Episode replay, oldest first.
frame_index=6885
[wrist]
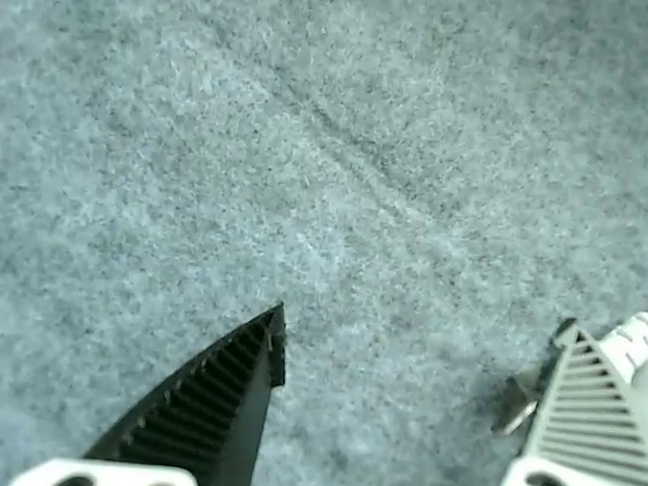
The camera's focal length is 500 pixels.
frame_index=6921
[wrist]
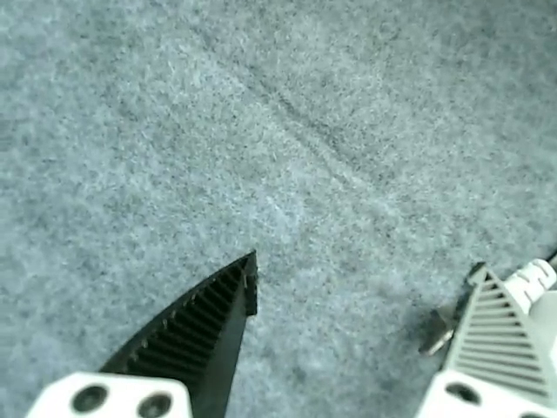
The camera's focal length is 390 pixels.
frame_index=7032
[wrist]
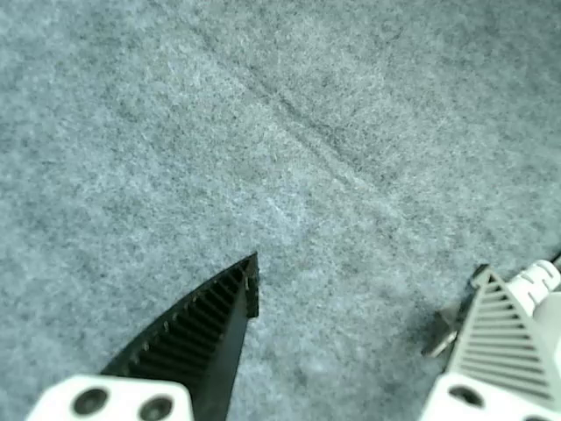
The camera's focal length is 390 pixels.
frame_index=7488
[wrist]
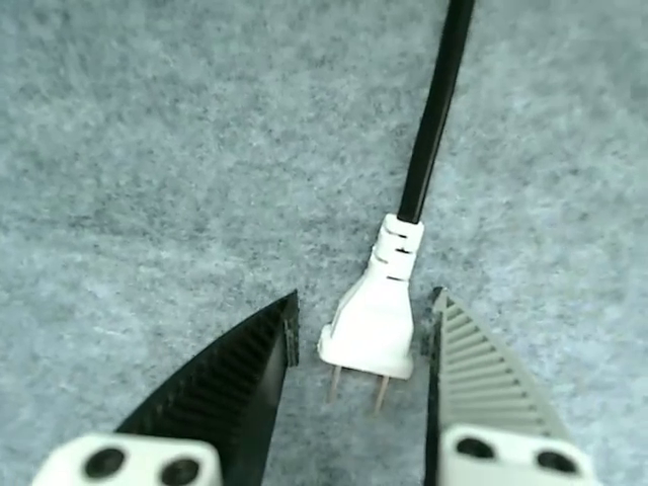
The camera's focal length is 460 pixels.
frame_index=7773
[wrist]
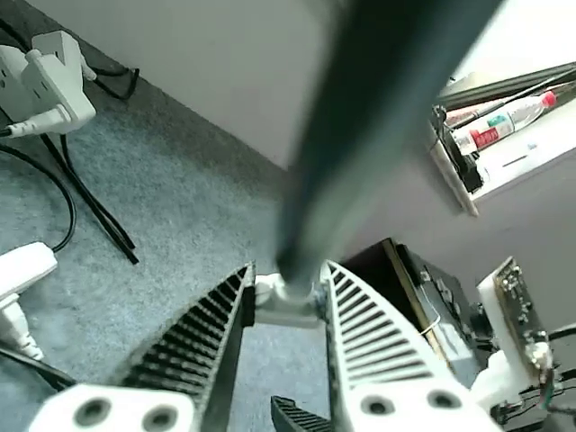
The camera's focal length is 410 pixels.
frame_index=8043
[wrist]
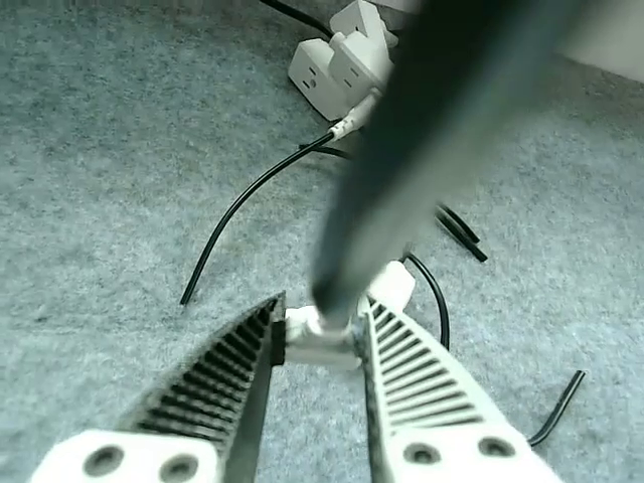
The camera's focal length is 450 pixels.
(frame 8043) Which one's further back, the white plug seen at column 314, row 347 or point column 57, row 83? Of the pair the white plug seen at column 314, row 347 and point column 57, row 83, the one farther out is point column 57, row 83.
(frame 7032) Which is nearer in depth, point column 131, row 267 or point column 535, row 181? Between point column 535, row 181 and point column 131, row 267, the nearer to the camera turns out to be point column 131, row 267.
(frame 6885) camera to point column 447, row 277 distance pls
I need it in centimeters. Point column 447, row 277 has a depth from the camera of 12.4 cm.
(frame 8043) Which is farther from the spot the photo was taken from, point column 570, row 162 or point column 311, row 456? Measured from the camera, the farther of point column 570, row 162 and point column 311, row 456 is point column 570, row 162.
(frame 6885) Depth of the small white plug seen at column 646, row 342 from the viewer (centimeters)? The depth of the small white plug seen at column 646, row 342 is 13.0 cm.
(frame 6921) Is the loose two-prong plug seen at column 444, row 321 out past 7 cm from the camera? yes
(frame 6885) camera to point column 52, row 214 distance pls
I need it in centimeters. The camera sees point column 52, row 214 at a depth of 11.7 cm.
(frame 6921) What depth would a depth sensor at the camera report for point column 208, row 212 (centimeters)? Looking through the camera, point column 208, row 212 is about 11.9 cm away.
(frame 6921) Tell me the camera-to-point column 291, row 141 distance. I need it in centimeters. Relative to the camera, point column 291, row 141 sits at a depth of 12.8 cm.
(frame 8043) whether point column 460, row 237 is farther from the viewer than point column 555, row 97 no
